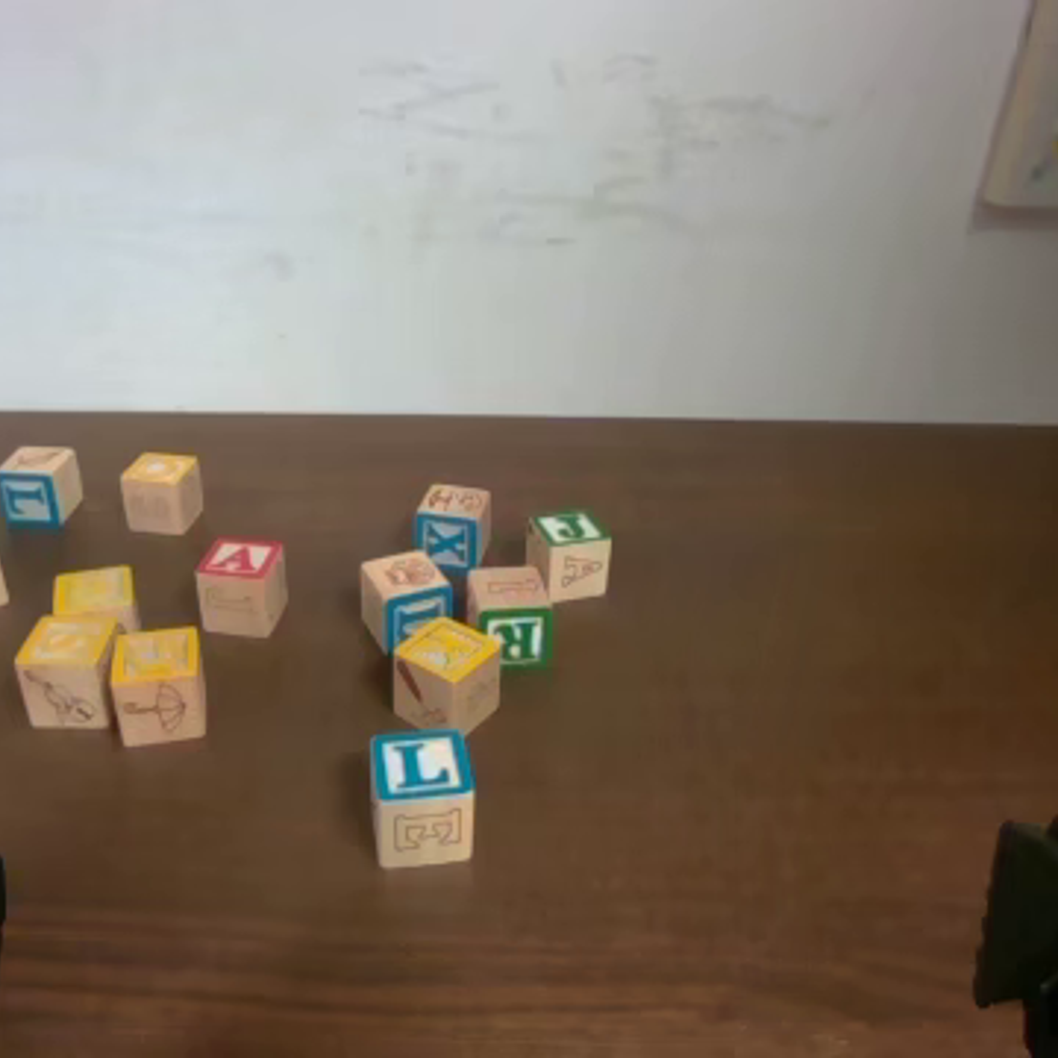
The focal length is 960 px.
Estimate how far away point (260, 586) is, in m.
0.40
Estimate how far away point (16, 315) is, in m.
0.60
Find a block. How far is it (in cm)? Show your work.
Pixel: (415, 762)
Opposite edges: (420, 734), (427, 866)
Apparent span = √((427 - 420)² + (866 - 734)²) = 132 px
Actual span ≈ 4.2 cm
Depth = focal length · actual span / apparent span = 960 · 4.2 / 132 = 30.5 cm
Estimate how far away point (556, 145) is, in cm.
55.3
